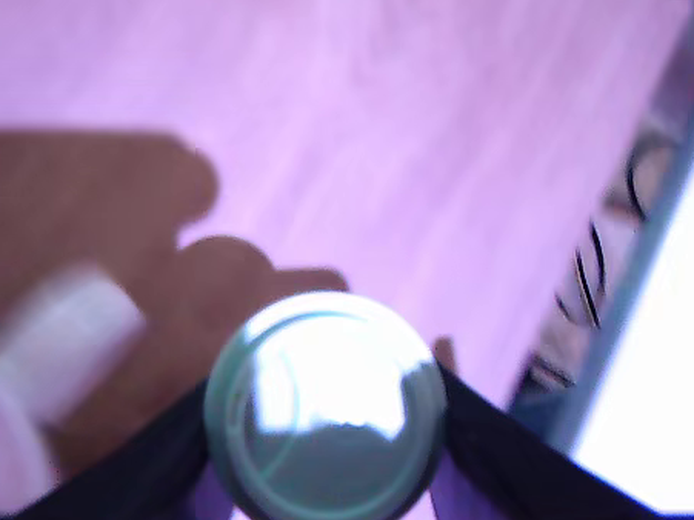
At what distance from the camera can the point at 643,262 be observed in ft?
0.863

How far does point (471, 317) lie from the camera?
0.788ft

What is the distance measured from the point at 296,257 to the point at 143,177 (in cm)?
5.6

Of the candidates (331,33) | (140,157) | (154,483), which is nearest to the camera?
(154,483)

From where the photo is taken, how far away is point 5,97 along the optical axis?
0.709 ft

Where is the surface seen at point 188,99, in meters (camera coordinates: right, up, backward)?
(-0.054, 0.055, -0.230)

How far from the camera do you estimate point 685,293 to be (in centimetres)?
26.3

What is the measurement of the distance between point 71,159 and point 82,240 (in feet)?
0.089

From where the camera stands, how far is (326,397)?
0.099m

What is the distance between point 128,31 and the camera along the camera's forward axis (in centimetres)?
23.0

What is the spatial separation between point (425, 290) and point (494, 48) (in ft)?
0.319

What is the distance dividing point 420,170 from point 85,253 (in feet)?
0.383

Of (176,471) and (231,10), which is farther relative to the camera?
(231,10)

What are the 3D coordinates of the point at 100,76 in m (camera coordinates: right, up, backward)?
(-0.082, 0.061, -0.225)

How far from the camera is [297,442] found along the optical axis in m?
0.097

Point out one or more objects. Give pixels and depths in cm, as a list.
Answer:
- pale blue-grey coffee capsule (323, 414): 9.8 cm

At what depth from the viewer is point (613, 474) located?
0.797ft

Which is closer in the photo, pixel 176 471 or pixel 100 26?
pixel 176 471
